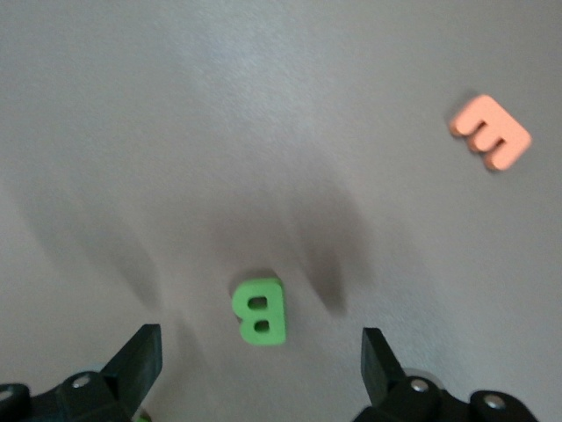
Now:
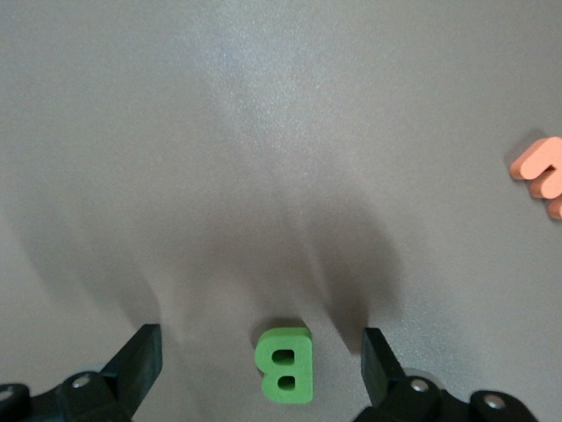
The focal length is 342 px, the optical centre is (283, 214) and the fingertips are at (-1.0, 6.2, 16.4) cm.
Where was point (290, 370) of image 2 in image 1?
[264, 315]
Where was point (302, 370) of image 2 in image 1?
[275, 315]
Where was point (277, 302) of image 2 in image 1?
[251, 257]
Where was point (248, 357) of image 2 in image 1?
[227, 305]
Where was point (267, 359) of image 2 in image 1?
[243, 305]
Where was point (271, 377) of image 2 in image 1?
[248, 322]
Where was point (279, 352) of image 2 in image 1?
[254, 299]
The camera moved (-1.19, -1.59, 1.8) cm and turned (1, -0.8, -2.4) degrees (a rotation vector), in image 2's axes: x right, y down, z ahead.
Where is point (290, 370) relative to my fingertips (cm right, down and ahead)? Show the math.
Match in image 1: (264, 315)
Lens distortion: small
Without the rotation = (264, 315) rotated by (-1, 0.8, 2.4) degrees = (264, 321)
Shift in y = 321 - 370 = -49 px
Pixels from centre = 321 - 214 = 107 px
Depth = (focal length * move down - pixels from centre * move ahead) / shift = (342 * (-1.59) - 107 * 1.8) / (-49) = (-543.78 - 192.6) / (-49) = -736.38 / (-49) = 15.0 cm
Right of the camera = (x - centre x) * depth / focal length = (290 - 283) * 15.0 / 342 = 0.3 cm
Down from the camera = (y - centre y) * depth / focal length = (370 - 214) * 15.0 / 342 = 6.8 cm
Offset = (right, down, depth) - fingertips = (0.3, 6.8, 15.0) - (-1.0, 6.2, 16.4) = (1.3, 0.6, -1.4) cm
Between the fingers? yes
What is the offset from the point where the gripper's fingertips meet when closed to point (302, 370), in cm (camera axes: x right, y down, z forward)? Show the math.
Match in image 1: (275, 315)
Lens distortion: small
Without the rotation = (275, 315) rotated by (-1, 0.8, 2.4) degrees = (275, 321)
Shift in y = 321 - 370 = -49 px
Pixels from centre = 321 - 214 = 107 px
Depth = (focal length * move down - pixels from centre * move ahead) / shift = (342 * (-1.59) - 107 * 1.8) / (-49) = (-543.78 - 192.6) / (-49) = -736.38 / (-49) = 15.0 cm
Right of the camera = (x - centre x) * depth / focal length = (302 - 283) * 15.0 / 342 = 0.8 cm
Down from the camera = (y - centre y) * depth / focal length = (370 - 214) * 15.0 / 342 = 6.8 cm
Offset = (right, down, depth) - fingertips = (0.8, 6.8, 15.0) - (-1.0, 6.2, 16.4) = (1.8, 0.6, -1.4) cm
Between the fingers? yes
